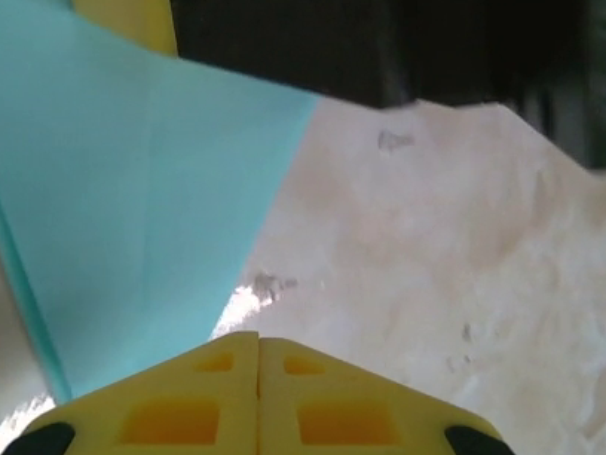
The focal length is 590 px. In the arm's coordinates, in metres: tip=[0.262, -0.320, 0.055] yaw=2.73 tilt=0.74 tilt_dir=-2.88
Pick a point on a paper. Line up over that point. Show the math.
Paper: at (128, 167)
Where the gripper would land: (151, 303)
Error right in the image ≈ -0.004 m
Error up in the image ≈ 0.030 m
Image right, in the arm's axes = (cos(yaw), sin(yaw)) = (cos(2.73), sin(2.73)) = (-0.916, 0.400)
Image up, in the arm's axes = (-sin(yaw), cos(yaw)) = (-0.400, -0.916)
Move = error right × image right + error up × image up = -0.004 × (-0.916, 0.400) + 0.030 × (-0.400, -0.916) = (-0.008, -0.029) m
New position = tip + move = (0.262, -0.320) + (-0.008, -0.029) = (0.254, -0.349) m
Distance to move = √((-0.008)² + (-0.029)²) = 0.030 m
Lined up already (within 0.02 m)? 0.030 ≥ 0.02, so no
